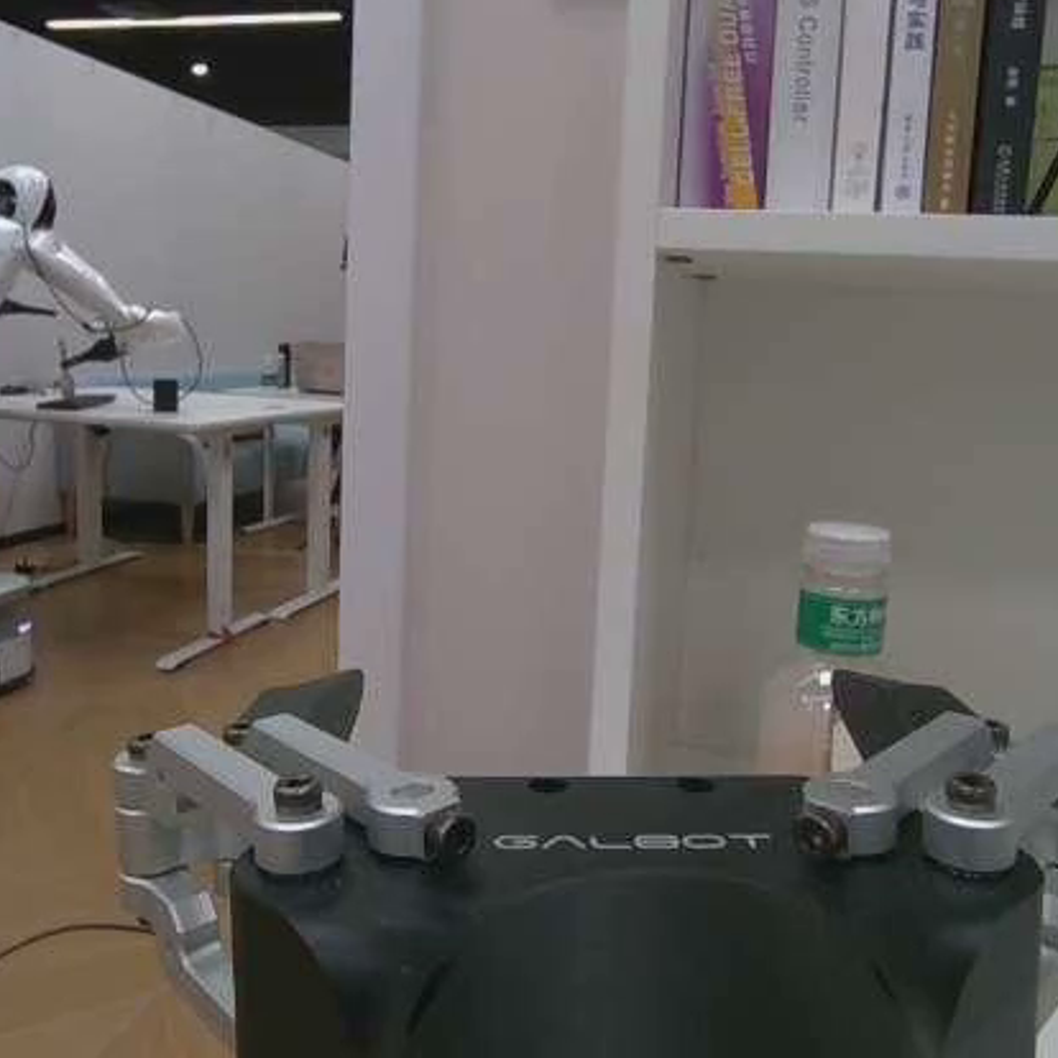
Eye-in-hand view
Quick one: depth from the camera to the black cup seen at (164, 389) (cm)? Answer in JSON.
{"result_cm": 311.3}
